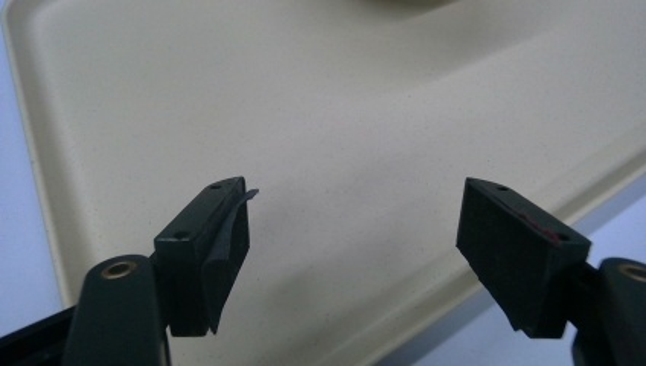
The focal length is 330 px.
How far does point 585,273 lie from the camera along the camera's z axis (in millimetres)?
72

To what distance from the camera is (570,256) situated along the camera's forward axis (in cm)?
7.1

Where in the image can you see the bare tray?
(305,92)
